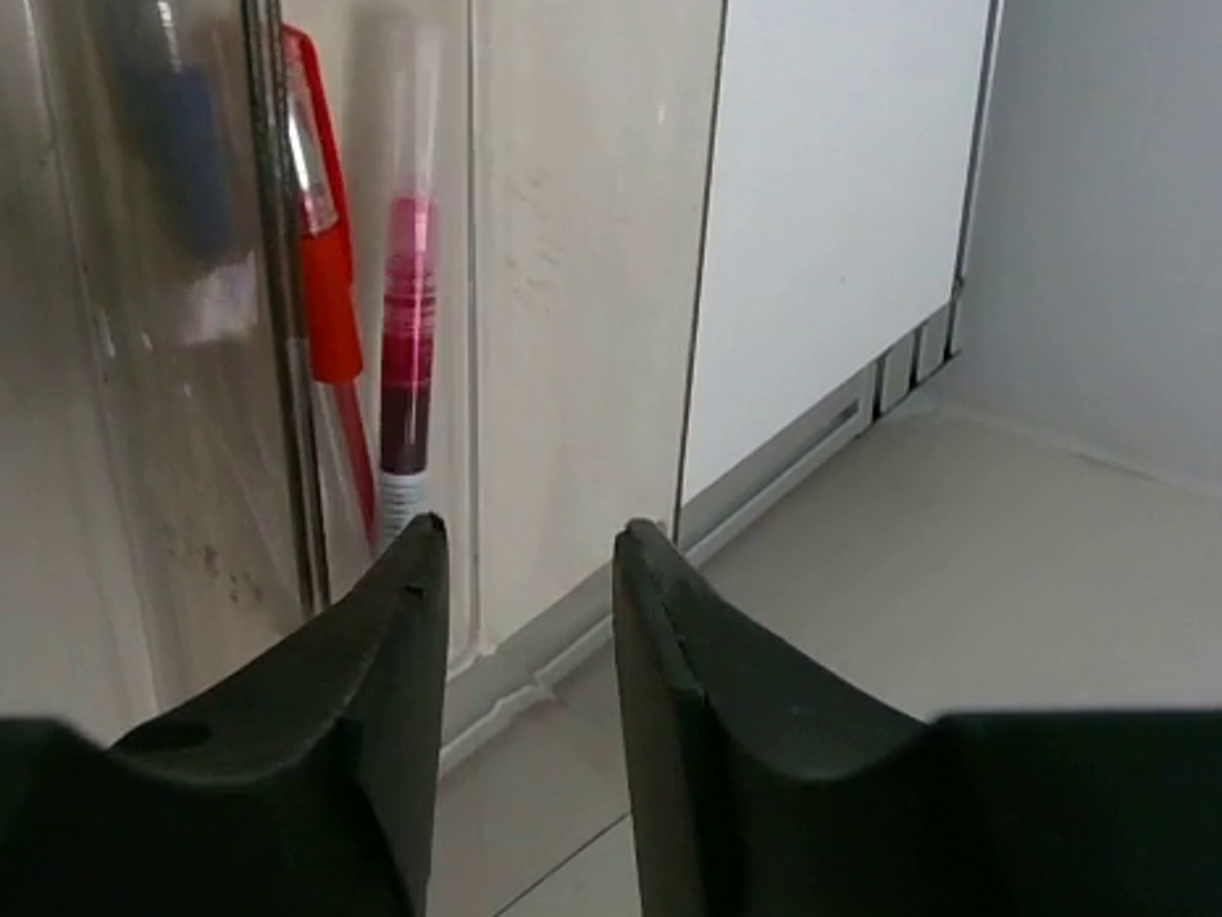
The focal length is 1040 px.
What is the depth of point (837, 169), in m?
0.31
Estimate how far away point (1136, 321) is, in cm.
42.7
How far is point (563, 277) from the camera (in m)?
0.24
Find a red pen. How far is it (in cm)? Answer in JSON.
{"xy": [329, 264], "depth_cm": 18.5}
